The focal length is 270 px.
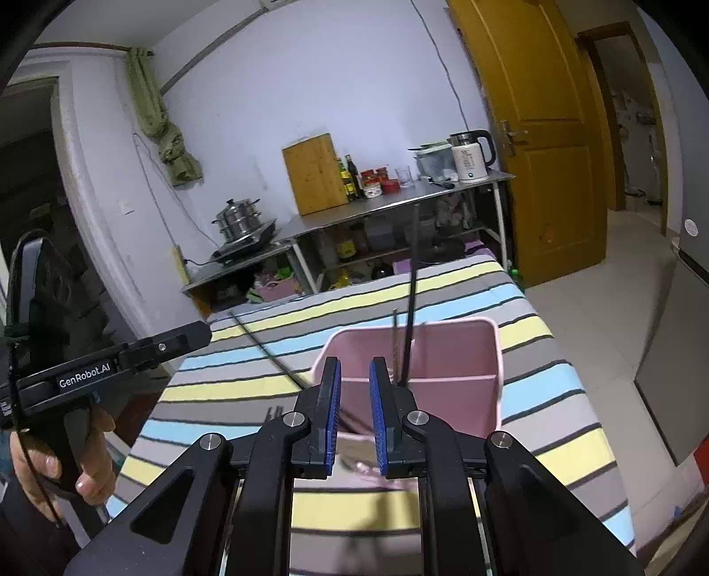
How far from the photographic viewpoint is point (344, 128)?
1.37m

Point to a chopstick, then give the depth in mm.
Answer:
(265, 349), 530 mm

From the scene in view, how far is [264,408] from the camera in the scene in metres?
0.39

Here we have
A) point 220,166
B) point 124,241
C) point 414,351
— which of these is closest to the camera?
point 414,351

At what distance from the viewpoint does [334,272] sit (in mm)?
1668

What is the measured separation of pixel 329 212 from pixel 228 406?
118.3 centimetres

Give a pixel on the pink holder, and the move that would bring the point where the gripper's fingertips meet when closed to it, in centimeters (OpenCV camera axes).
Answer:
[496, 354], offset (10.5, 0.6, 4.9)

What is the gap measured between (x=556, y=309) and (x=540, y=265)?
301 mm

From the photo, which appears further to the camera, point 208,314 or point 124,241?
point 208,314

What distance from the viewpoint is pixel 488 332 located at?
20.1cm

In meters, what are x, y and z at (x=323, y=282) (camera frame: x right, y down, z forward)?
(-0.165, -0.083, 1.558)

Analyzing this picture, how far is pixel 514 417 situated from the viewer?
0.789 feet

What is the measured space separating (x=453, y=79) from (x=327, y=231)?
1238 millimetres

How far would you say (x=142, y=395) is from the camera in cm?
173.4

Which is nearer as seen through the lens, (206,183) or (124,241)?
(124,241)

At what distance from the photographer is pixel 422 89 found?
121.3cm

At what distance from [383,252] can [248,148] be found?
1070 millimetres

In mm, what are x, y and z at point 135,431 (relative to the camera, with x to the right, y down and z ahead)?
(-1613, 1003, 1365)

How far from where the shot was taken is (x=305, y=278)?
1357 millimetres
